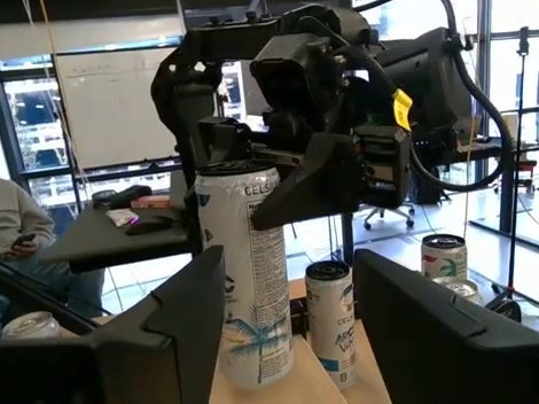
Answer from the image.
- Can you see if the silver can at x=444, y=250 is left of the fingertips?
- No
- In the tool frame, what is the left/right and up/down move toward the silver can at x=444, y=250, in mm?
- Right 225 millimeters and down 182 millimeters
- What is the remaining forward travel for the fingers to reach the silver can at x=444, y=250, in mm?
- 336 millimeters
